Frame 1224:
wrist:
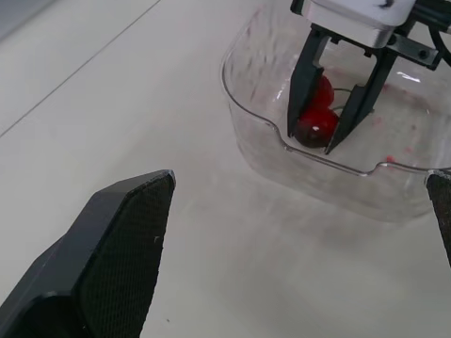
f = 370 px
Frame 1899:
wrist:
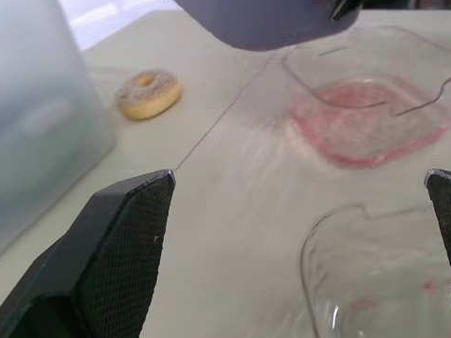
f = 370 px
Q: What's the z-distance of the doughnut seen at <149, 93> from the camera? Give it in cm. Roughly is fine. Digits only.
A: 46
